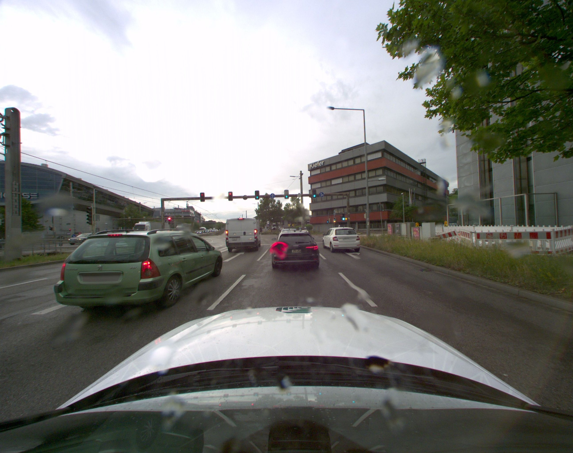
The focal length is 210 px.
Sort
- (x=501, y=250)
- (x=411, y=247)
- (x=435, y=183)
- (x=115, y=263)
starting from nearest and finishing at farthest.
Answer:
(x=115, y=263) < (x=501, y=250) < (x=411, y=247) < (x=435, y=183)

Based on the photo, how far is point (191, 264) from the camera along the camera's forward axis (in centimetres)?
502

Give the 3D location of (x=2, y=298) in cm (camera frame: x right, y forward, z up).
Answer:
(-672, 500, -168)

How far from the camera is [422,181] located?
2667 inches

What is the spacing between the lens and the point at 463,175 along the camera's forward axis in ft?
75.3

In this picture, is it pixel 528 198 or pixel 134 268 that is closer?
pixel 134 268

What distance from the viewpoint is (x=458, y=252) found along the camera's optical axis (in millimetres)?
8024

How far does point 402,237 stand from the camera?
42.5 feet

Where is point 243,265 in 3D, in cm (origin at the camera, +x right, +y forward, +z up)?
(-190, 872, -162)

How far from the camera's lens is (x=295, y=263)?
288 inches

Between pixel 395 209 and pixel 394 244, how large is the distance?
1494 inches

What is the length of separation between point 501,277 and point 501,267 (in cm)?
74

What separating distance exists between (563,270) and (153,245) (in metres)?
8.40

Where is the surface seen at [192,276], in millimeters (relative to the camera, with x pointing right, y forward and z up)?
(-2320, 5092, -1201)

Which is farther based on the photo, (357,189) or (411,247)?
(357,189)

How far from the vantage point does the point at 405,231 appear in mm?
15313

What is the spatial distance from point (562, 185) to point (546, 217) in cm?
238

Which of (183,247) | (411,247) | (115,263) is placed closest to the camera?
(115,263)

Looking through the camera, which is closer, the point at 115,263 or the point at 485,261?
the point at 115,263

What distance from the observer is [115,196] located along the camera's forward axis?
79279 mm

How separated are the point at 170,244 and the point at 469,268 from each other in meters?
8.06

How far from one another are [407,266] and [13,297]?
11.2m

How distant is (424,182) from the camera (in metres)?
68.1
